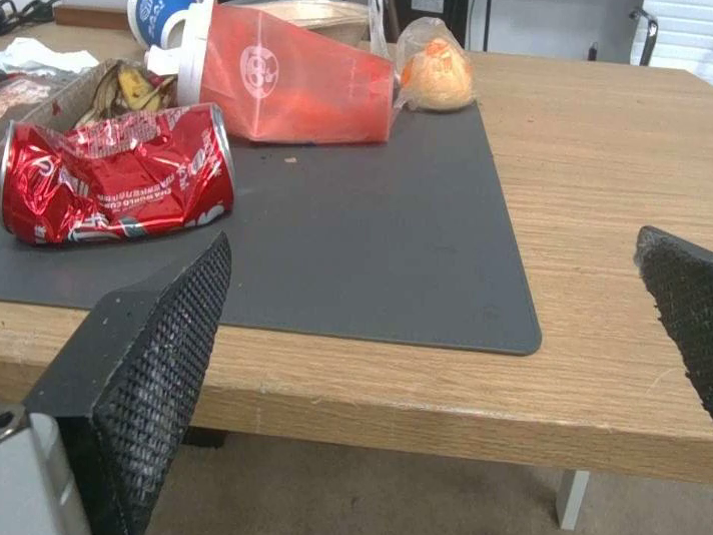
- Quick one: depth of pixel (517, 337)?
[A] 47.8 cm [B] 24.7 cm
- B
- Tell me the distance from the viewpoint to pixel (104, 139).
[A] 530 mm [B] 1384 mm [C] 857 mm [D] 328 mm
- D
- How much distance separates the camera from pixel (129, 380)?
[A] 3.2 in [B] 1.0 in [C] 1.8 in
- A
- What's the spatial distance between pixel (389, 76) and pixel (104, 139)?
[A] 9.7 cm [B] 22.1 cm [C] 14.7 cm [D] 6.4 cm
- B
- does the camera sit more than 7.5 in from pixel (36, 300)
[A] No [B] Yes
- B
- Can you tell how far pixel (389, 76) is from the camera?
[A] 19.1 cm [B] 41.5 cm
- B
